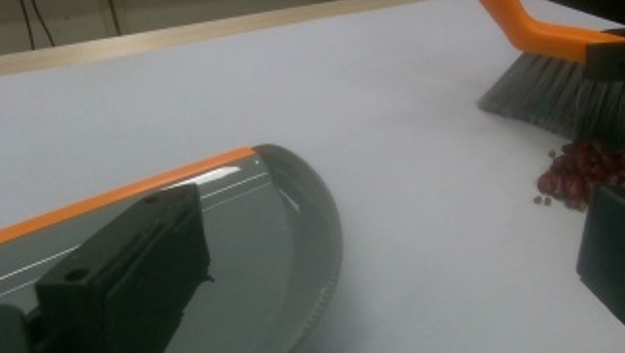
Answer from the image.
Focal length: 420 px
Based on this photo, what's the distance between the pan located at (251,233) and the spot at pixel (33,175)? Roughly 0.132 meters in a straight line.
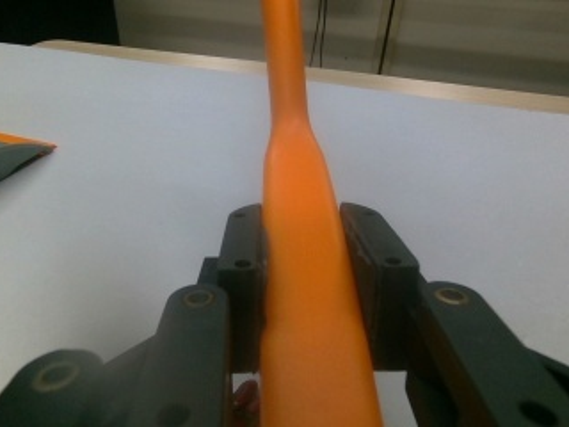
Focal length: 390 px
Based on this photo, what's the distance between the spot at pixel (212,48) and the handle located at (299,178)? Roughly 1.485 meters in a straight line.
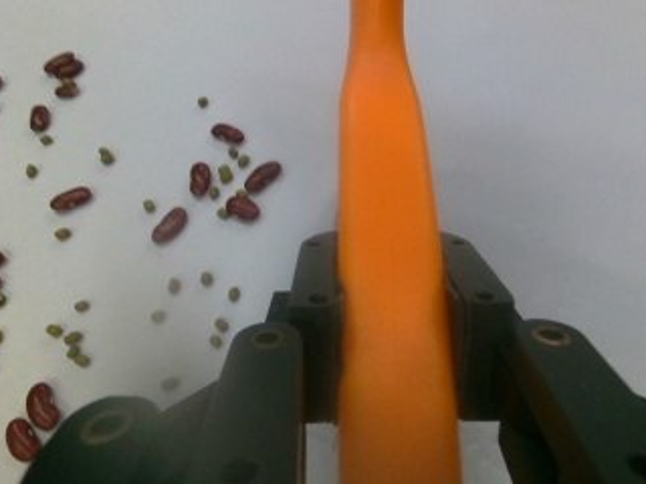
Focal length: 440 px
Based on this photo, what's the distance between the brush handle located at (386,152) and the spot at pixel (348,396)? Roughly 0.044 meters in a straight line.
